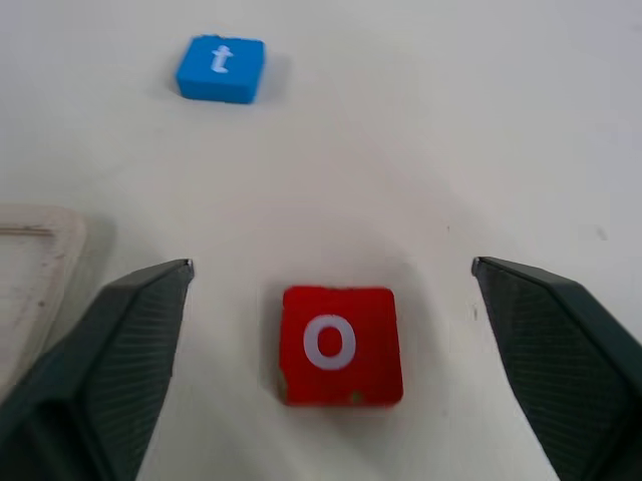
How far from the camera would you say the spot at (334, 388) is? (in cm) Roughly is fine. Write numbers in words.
ten centimetres

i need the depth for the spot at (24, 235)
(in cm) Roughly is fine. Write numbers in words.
thirteen centimetres

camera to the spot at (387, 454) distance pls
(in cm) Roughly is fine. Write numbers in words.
ten centimetres

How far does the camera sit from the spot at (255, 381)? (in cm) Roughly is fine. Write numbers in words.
eleven centimetres

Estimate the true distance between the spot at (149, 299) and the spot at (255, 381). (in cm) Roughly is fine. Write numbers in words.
five centimetres

